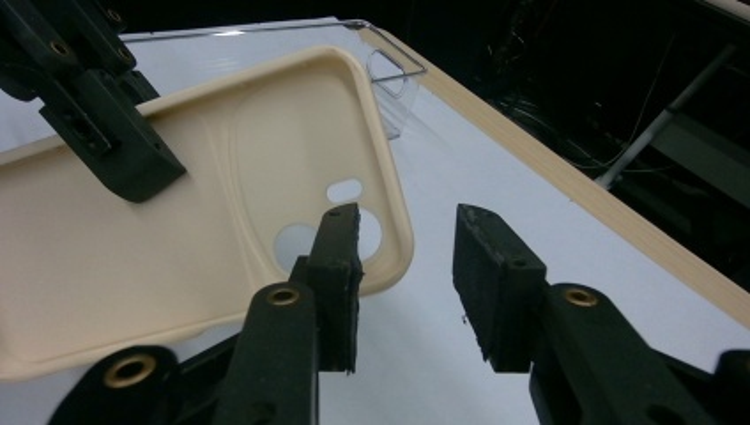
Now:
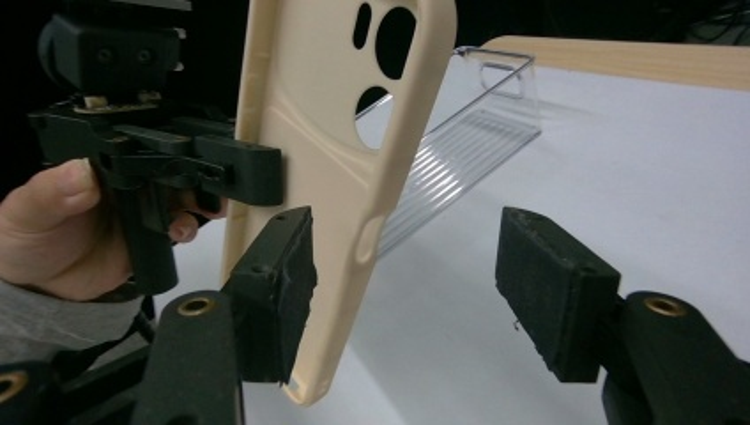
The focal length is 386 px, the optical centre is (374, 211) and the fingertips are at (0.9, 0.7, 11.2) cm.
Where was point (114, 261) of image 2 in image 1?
out of view
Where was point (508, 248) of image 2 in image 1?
[460, 244]
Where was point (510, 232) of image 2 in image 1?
[460, 229]
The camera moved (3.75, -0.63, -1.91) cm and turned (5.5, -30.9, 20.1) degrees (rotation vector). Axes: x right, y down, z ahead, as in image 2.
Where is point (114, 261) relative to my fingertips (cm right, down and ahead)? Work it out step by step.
Match in image 1: out of view, so can't triangulate
Depth by eye ≈ 23.2 cm
Right of the camera ≈ -15.8 cm
Down from the camera ≈ 3.0 cm
From the fingertips = (right, down, depth) - fingertips = (-15.8, 3.0, 23.2) - (0.9, 0.7, 11.2) = (-16.7, 2.3, 12.0) cm
Is that point where the fingertips would close? no
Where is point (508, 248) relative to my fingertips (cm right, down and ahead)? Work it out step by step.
Match in image 1: (460, 244)
Lens distortion: small
With the camera's turn undone = (460, 244) rotated by (-5.5, 30.9, -20.1) degrees = (755, 211)
Parallax in x = 755 - 508 = 247 px
Pixels from centre = 755 - 374 = 381 px
Depth = (focal length × move right - pixels from centre × move ahead) / parallax = (386 × 3.75 - 381 × (-1.91)) / 247 = (1447.5 - (-727.71)) / 247 = 2175.21 / 247 = 8.8 cm
Right of the camera = (x - centre x) × depth / focal length = (508 - 374) × 8.8 / 386 = 3.1 cm
Down from the camera = (y - centre y) × depth / focal length = (248 - 211) × 8.8 / 386 = 0.8 cm
From the fingertips = (right, down, depth) - fingertips = (3.1, 0.8, 8.8) - (0.9, 0.7, 11.2) = (2.2, 0.1, -2.4) cm
Is that point where the fingertips would close? maybe
